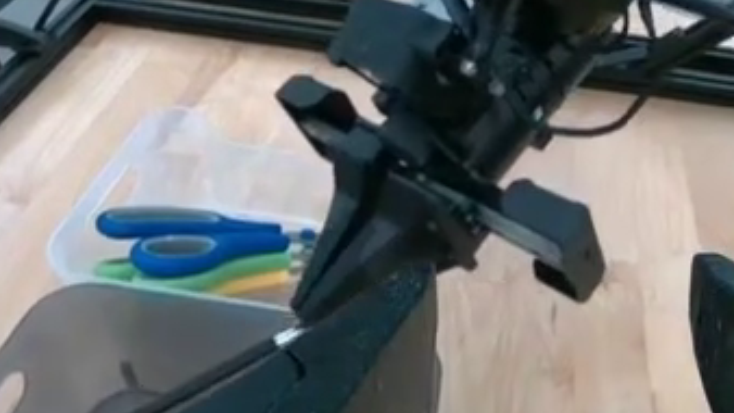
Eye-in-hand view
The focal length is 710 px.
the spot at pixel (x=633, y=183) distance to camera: 20.8 inches
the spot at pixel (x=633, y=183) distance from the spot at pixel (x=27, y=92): 19.1 inches
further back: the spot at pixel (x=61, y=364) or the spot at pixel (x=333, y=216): the spot at pixel (x=61, y=364)
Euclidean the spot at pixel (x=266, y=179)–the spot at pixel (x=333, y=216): 9.4 inches
